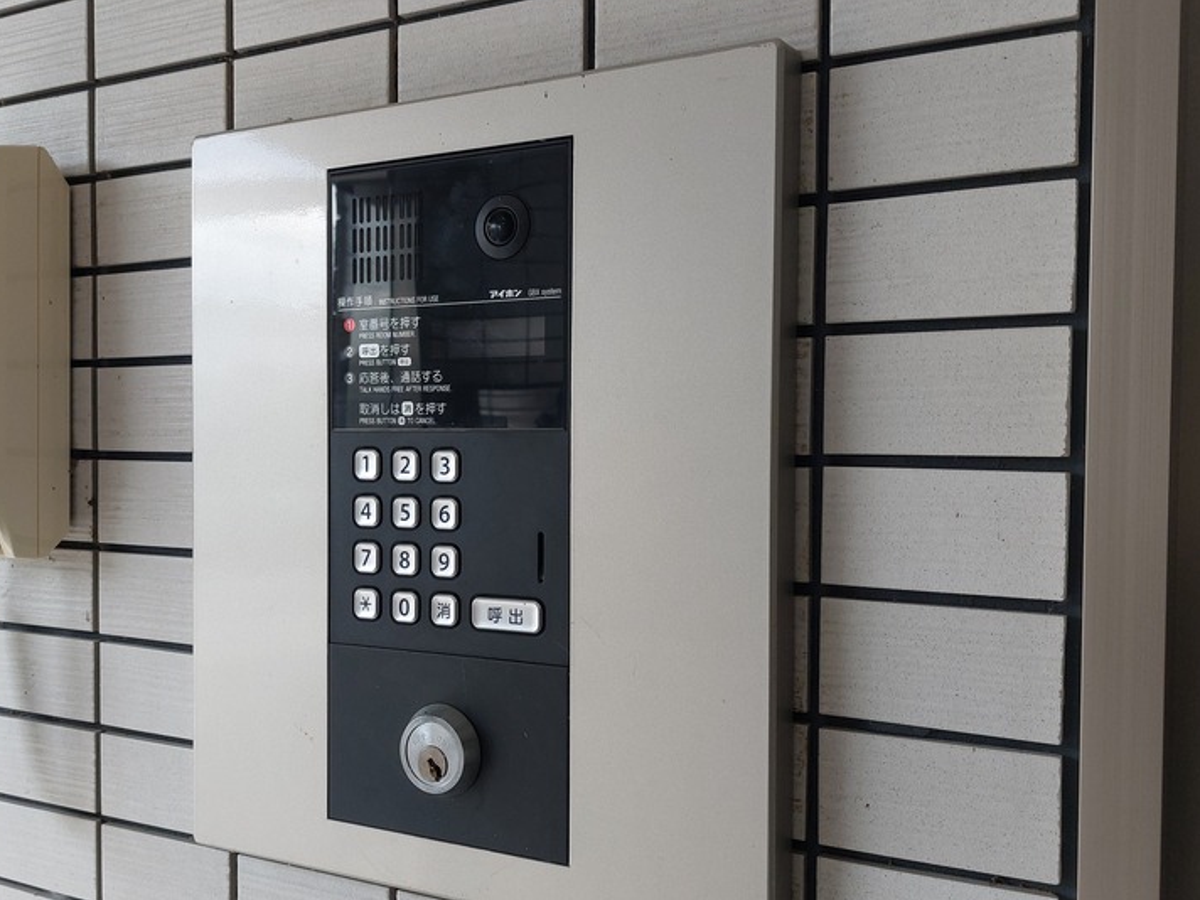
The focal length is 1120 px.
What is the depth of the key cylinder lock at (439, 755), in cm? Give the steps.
Edge pixels: (439, 703), (439, 796)
Real size ≈ 4.0 cm
Apparent size = 796 − 703 = 93 px
Distance from the camera = focal length × real size / apparent size = 1120 × 4.0 / 93 = 48.2 cm
